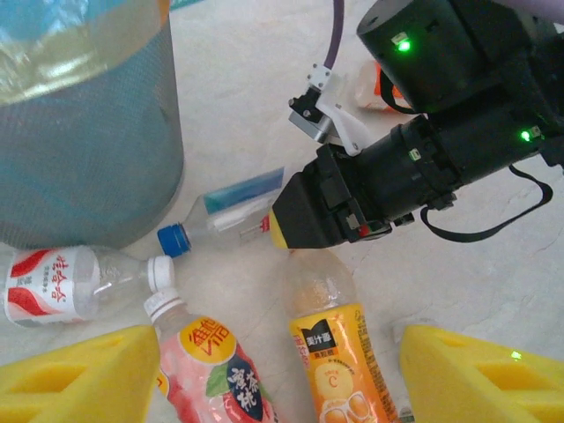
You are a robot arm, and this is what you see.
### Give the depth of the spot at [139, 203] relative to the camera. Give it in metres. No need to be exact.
Approx. 0.31 m.

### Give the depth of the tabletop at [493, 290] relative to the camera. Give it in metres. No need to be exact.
Approx. 0.38 m.

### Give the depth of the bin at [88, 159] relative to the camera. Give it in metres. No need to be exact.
Approx. 0.23 m.

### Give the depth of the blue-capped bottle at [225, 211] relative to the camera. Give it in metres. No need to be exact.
Approx. 0.34 m.

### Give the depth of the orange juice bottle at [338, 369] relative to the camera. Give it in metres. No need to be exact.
Approx. 0.25 m.

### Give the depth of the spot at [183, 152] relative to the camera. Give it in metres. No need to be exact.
Approx. 0.39 m.

